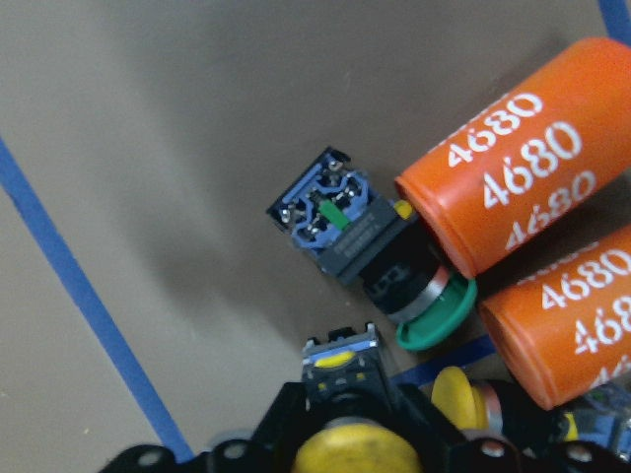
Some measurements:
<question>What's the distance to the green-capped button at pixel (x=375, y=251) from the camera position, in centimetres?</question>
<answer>16.1 cm</answer>
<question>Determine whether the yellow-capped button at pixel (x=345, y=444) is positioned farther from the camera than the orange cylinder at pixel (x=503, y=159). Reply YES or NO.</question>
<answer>NO</answer>
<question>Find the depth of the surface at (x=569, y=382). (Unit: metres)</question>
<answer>0.156 m</answer>
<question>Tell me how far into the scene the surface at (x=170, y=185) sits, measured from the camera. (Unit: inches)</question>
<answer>7.2 in</answer>
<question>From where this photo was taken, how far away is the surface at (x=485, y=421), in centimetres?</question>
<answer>17.3 cm</answer>
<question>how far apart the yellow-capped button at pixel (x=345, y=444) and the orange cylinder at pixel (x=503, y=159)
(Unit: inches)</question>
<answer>3.8 in</answer>
